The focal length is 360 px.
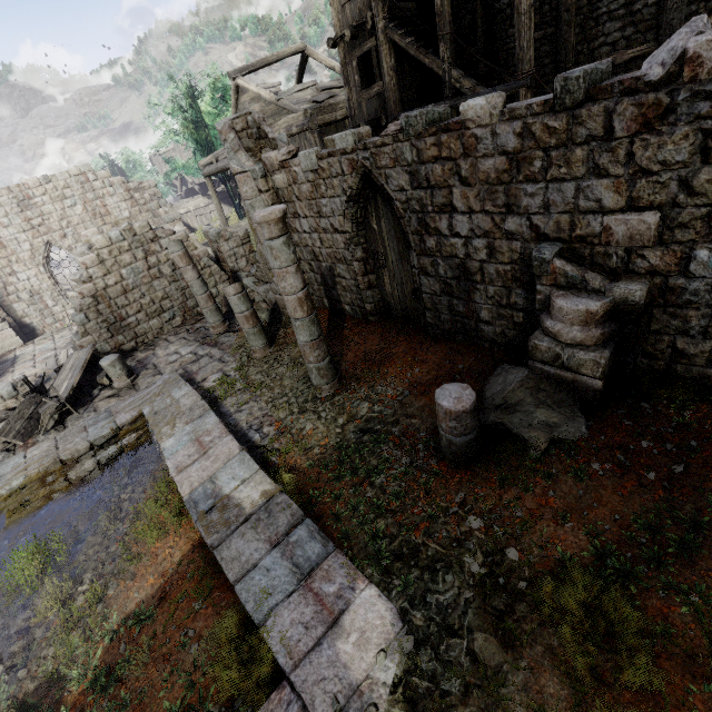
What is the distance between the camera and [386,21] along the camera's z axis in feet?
37.4

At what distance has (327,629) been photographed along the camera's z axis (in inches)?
157

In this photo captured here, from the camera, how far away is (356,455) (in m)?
5.98

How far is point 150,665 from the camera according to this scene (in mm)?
4430

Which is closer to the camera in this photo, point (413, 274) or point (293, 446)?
point (293, 446)

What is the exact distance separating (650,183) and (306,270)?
8585 millimetres

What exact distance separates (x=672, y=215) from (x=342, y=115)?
17.8 m

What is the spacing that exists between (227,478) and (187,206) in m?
36.2

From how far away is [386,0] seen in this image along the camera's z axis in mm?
11203

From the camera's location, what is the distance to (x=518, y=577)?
3852mm

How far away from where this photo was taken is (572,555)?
382 centimetres

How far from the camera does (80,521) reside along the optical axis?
7.07 metres

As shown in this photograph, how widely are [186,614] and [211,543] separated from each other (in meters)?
0.85

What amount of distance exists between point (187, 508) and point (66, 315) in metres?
17.5

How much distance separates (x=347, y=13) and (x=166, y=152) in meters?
39.5

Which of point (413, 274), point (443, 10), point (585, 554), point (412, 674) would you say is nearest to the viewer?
point (412, 674)

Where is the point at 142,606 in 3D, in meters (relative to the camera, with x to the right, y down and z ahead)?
(-3.02, 3.56, 5.05)

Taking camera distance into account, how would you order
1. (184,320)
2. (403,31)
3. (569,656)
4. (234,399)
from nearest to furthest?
(569,656) → (234,399) → (403,31) → (184,320)

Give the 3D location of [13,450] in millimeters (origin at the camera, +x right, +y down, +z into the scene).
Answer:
(-9257, 2544, 9633)

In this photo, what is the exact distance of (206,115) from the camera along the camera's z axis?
2917 cm

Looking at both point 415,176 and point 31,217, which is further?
point 31,217

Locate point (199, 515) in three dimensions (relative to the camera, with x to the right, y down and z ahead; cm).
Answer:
(-248, 254, 566)
